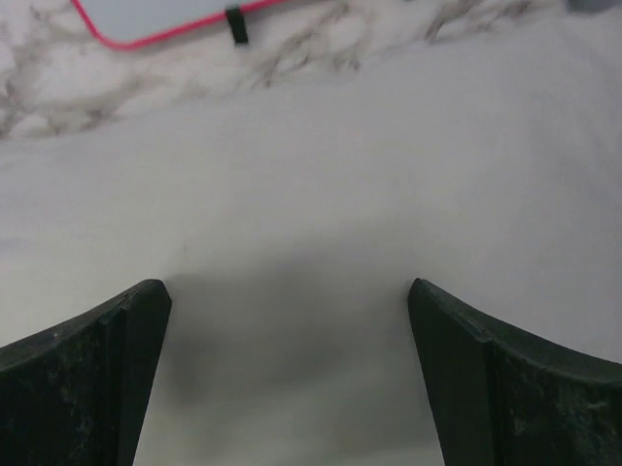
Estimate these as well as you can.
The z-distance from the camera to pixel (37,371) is 3.0 inches.
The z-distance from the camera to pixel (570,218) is 13.7 inches.
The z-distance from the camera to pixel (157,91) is 15.3 inches.
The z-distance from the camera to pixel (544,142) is 13.9 inches.
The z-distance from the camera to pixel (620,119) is 13.7 inches.
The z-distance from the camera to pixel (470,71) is 14.2 inches.
